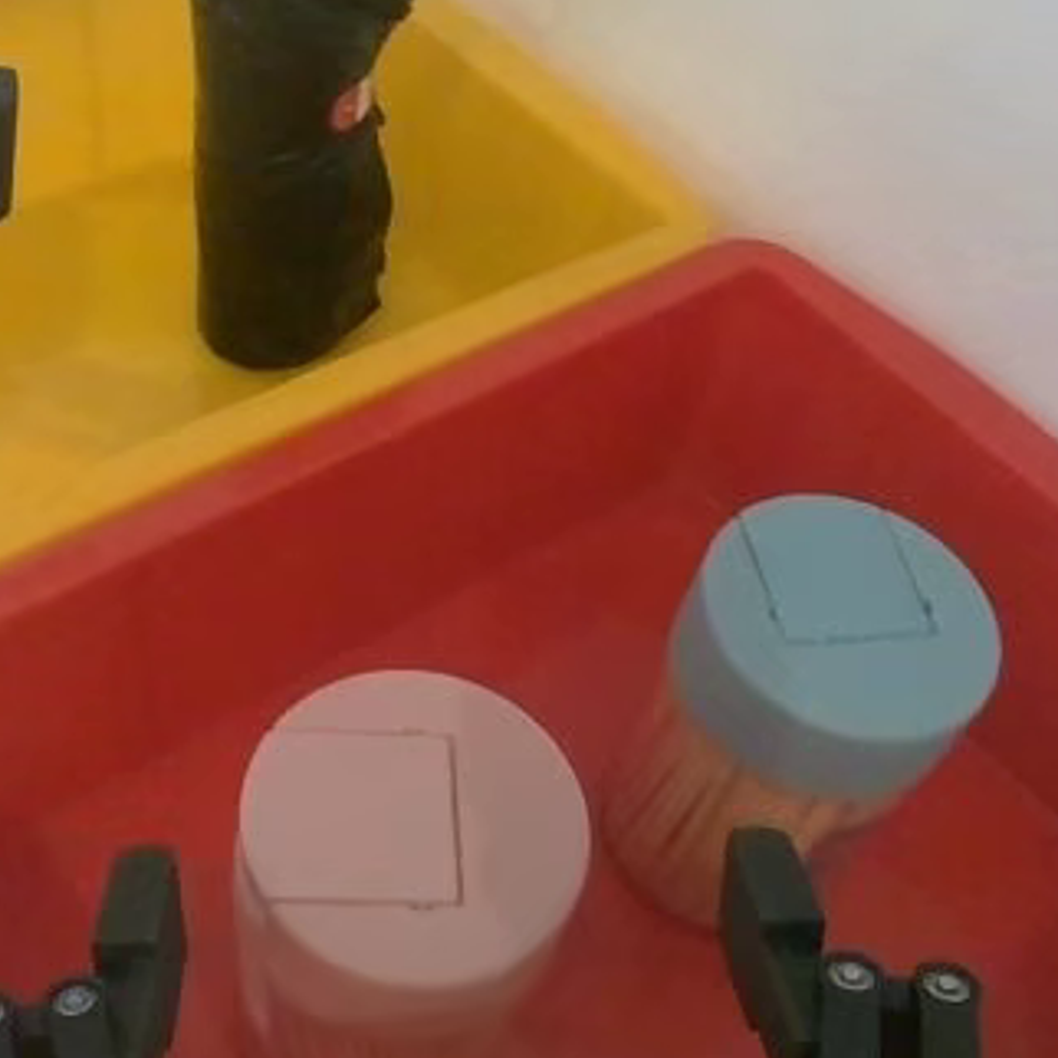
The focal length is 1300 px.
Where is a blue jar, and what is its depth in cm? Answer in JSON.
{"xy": [836, 629], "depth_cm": 19.9}
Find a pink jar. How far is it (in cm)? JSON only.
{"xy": [409, 829], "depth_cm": 17.4}
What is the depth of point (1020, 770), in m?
0.275
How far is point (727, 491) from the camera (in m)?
0.313
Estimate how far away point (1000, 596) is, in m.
0.264
